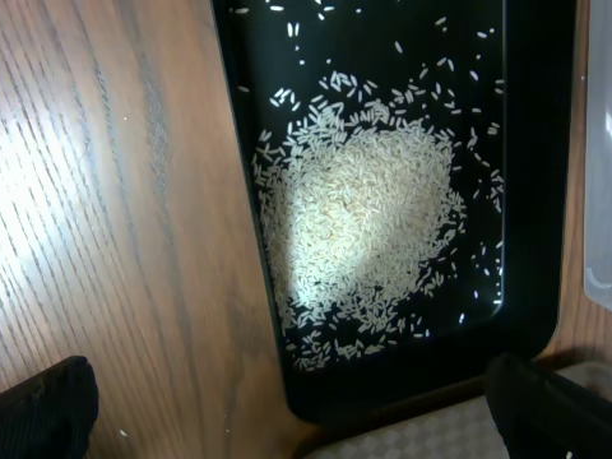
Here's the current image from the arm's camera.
The distance between the lens and point 32,239 is 22 cm.
Point 518,241 appears at a camera distance of 29 cm.
Point 451,298 and point 408,60 are 16 cm apart.
Point 451,298 is at a depth of 30 cm.
In this image, the depth of point 562,409 is roughly 7 cm.
